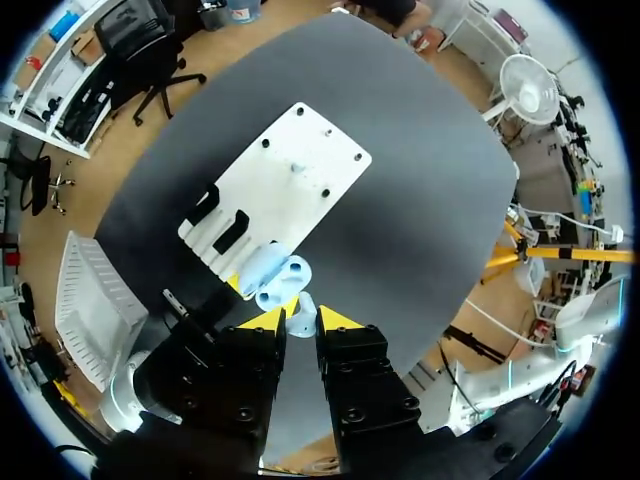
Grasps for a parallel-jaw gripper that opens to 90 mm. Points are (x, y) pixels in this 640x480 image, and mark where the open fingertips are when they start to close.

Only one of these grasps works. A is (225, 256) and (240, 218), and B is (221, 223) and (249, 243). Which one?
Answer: B

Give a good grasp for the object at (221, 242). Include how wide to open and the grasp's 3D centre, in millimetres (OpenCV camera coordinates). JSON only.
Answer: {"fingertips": [[224, 223], [245, 243]], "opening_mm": 44, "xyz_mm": [-104, 1, 290]}

